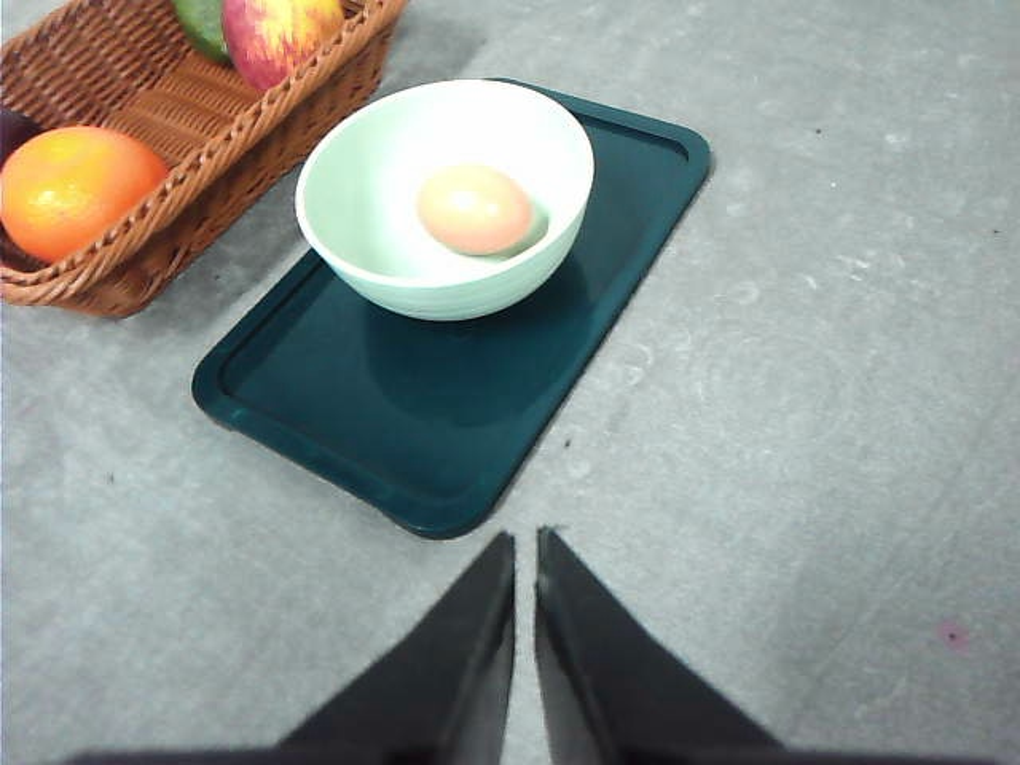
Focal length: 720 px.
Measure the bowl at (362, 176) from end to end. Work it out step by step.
Physical size ≈ 12.7 cm
Endpoints: (295, 200), (587, 200)
Apparent size = 587 − 295 = 292 px
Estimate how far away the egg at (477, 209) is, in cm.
35.7
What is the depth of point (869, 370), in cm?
32.0
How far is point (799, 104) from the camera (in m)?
0.419
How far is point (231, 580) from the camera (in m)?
0.292
